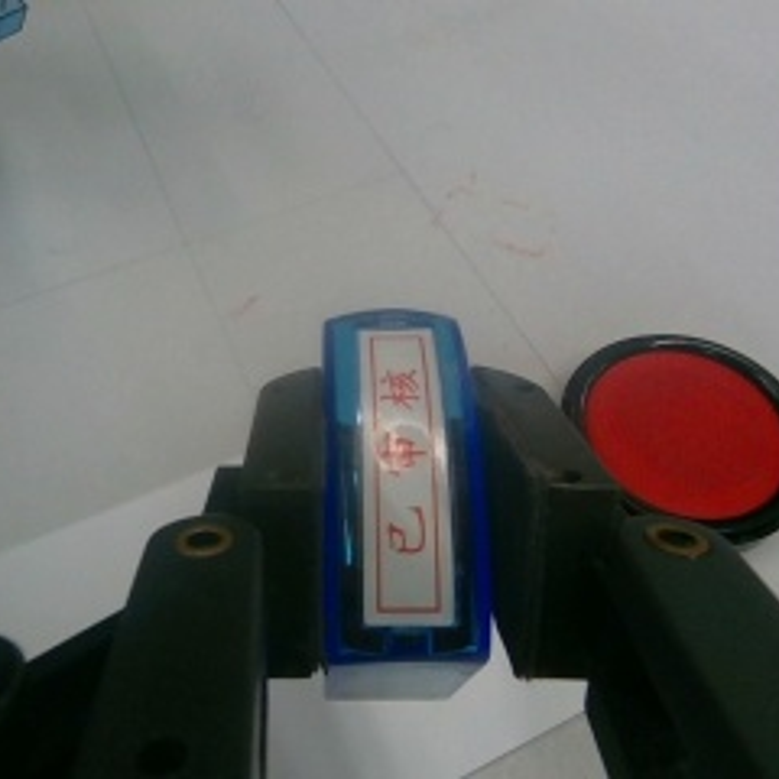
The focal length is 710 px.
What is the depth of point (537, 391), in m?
0.095
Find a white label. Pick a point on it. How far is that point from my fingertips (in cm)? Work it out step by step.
Where the fingertips would meet: pixel (388, 429), depth: about 11.2 cm
White label: pixel (407, 511), depth: about 8.5 cm
Forward = object depth - fingertip depth = 8.5 - 11.2 = -2.7 cm
Right of the fingertips: about 0.0 cm
Down from the fingertips: about 0.8 cm
Total distance = sqrt(forward^2 + right^2 + down^2) = sqrt((-2.7)^2 + 0.0^2 + 0.8^2) = 2.8 cm
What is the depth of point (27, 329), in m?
0.254
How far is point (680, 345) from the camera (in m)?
0.217
